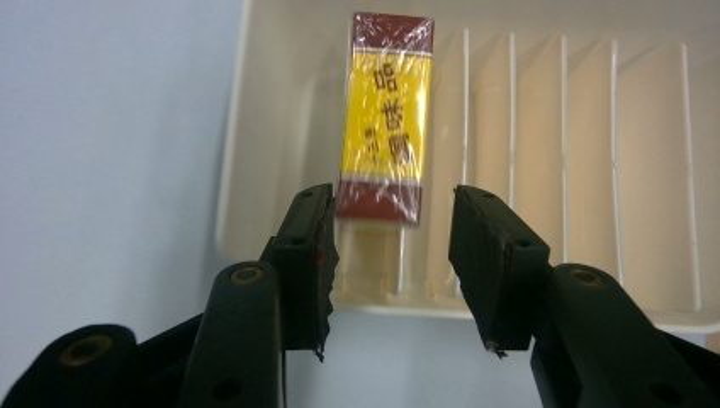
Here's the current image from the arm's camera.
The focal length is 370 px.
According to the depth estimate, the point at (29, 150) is 23cm from the camera.
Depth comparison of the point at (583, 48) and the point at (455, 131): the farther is the point at (455, 131).
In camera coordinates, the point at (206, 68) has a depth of 24cm.
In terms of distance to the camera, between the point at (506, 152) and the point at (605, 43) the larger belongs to the point at (506, 152).
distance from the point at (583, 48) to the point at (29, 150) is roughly 33cm
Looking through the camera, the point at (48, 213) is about 23cm away.
